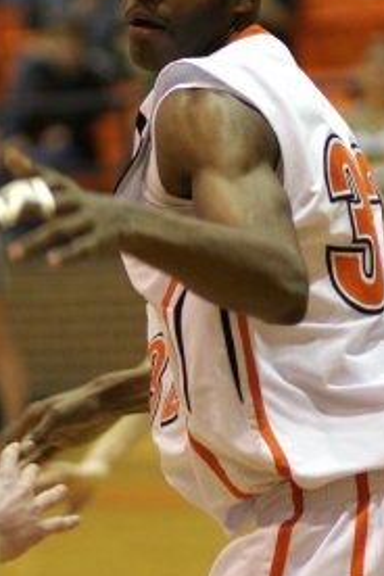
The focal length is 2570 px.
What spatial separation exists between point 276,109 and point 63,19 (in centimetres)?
1364

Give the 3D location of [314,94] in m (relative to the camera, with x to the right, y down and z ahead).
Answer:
(0.16, -0.26, 3.47)

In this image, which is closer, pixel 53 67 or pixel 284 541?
pixel 284 541

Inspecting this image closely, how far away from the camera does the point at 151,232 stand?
9.84ft

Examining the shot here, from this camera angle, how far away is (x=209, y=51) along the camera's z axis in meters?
3.59

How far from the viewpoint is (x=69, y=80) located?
16.5m

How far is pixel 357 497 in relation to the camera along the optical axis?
3414mm

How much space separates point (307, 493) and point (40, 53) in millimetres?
13350

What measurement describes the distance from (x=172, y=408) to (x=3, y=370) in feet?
34.9

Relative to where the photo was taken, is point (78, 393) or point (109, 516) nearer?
point (78, 393)

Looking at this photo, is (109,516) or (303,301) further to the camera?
(109,516)

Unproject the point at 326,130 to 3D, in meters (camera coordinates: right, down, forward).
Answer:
(0.18, -0.21, 3.45)

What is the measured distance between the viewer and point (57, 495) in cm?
311

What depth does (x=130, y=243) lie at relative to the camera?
9.78 feet

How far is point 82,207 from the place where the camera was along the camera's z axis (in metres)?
2.91

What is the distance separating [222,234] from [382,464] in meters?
0.49

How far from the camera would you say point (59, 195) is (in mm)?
2899

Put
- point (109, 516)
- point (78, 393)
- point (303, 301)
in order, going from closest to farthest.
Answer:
point (303, 301), point (78, 393), point (109, 516)

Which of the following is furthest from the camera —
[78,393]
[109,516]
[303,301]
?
[109,516]

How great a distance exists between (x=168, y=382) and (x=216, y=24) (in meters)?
0.50

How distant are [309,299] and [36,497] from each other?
518 millimetres

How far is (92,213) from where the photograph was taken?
115 inches

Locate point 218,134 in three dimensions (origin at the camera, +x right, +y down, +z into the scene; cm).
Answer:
(3, -19, 325)
